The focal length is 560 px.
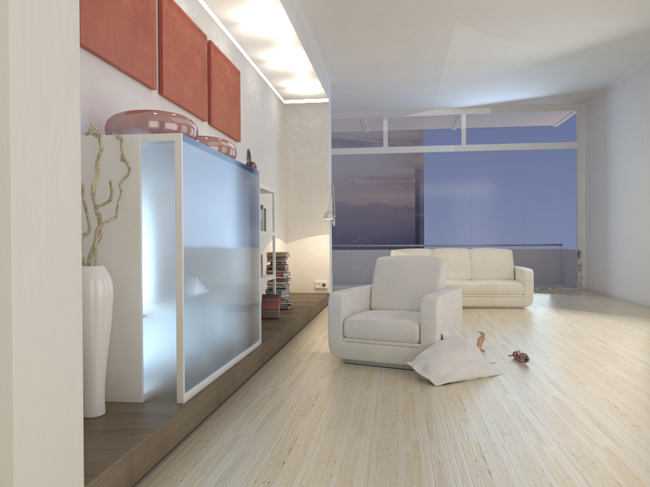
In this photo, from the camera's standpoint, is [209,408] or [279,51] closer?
[209,408]

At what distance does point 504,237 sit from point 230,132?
6929 mm

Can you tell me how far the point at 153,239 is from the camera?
2918 mm

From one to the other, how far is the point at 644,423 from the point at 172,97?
12.6 feet

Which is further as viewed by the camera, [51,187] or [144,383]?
[144,383]

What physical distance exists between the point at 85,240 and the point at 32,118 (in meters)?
1.40

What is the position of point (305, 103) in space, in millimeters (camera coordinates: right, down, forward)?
(-307, -2231, 8931)

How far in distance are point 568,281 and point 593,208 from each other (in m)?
1.51

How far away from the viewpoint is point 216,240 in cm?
345

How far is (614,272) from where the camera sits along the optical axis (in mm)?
9392

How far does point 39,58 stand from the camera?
66.8 inches

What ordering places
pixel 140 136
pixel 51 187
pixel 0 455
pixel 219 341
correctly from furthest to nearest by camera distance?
pixel 219 341, pixel 140 136, pixel 51 187, pixel 0 455

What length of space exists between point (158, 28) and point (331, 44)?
11.7 feet

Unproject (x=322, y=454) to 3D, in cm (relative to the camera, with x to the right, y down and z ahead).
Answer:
(-1, 99, 263)

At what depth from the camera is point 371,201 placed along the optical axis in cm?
1733

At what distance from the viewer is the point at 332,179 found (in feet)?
54.3

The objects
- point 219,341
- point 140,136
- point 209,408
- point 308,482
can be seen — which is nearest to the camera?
point 308,482

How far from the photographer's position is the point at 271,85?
8.05 metres

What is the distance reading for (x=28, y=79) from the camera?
5.41 feet

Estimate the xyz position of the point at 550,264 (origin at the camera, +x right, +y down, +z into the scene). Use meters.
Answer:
(4.40, 0.41, 10.96)

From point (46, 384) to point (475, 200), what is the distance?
10251mm

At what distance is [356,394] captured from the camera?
364 centimetres

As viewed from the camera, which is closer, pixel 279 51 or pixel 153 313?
pixel 153 313
